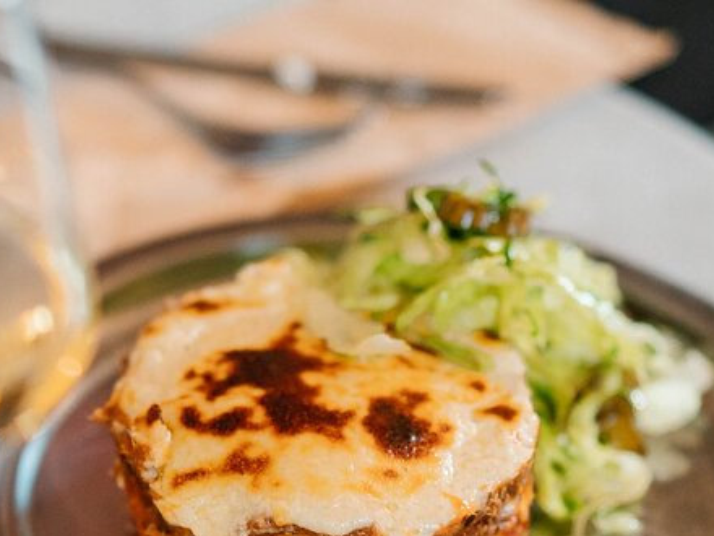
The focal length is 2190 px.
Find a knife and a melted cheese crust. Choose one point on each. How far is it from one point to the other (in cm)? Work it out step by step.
Knife: at (278, 73), depth ~ 81.7 cm
Melted cheese crust: at (312, 421), depth ~ 55.1 cm
Difference in the image plane ~ 12.6 cm
Depth difference = 81.7 - 55.1 = 26.6 cm
Distance = sqrt(difference in the image plane**2 + depth difference**2) = sqrt(12.6**2 + 26.6**2) = 29.4 cm
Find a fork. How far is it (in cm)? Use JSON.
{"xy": [250, 137], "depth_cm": 78.0}
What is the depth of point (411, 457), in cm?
54.4
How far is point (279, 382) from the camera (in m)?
0.566
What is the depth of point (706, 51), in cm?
97.8
